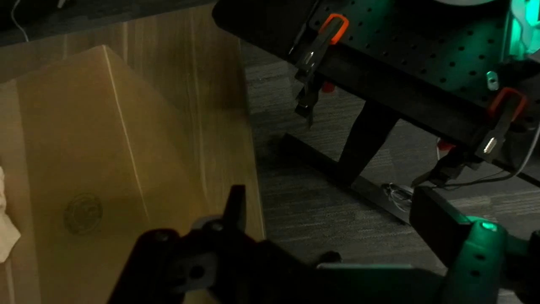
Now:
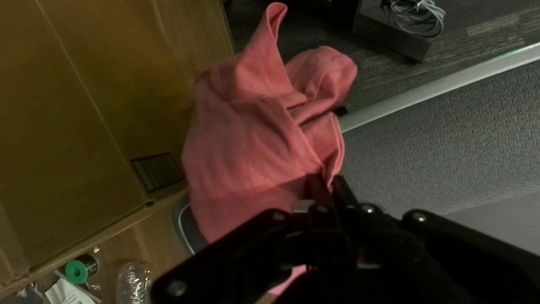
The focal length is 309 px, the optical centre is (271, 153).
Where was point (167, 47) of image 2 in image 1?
[207, 208]
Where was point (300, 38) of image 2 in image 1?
[303, 183]
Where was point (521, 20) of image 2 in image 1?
[492, 203]
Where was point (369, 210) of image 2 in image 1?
on the gripper
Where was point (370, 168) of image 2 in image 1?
out of view
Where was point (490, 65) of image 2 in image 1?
out of view
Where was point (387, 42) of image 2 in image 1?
[380, 202]
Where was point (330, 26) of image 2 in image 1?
[330, 178]
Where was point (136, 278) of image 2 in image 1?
out of view
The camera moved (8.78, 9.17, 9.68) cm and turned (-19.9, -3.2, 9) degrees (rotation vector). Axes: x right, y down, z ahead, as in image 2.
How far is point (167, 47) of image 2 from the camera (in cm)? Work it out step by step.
Match in image 1: (207, 208)
Lens distortion: small
Corrected for the turn = (207, 208) rotated by (19.9, 3.2, -9) degrees = (226, 108)
Parallax in y = 108 - 47 = 61 px
Pixels from centre = 108 - 153 = -45 px
Depth = (focal length * move down - pixels from centre * move ahead) / parallax = (309 * 9.17 - (-45) * 9.68) / 61 = (2833.53 - (-435.6)) / 61 = 3269.13 / 61 = 53.6 cm
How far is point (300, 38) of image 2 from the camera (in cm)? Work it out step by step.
Match in image 1: (303, 183)
Lens distortion: small
Corrected for the turn = (303, 183) rotated by (19.9, 3.2, -9) degrees = (318, 67)
Parallax in y = 67 - 38 = 29 px
Pixels from centre = 67 - 153 = -86 px
Depth = (focal length * move down - pixels from centre * move ahead) / parallax = (309 * 9.17 - (-86) * 9.68) / 29 = (2833.53 - (-832.48)) / 29 = 3666.01 / 29 = 126.4 cm
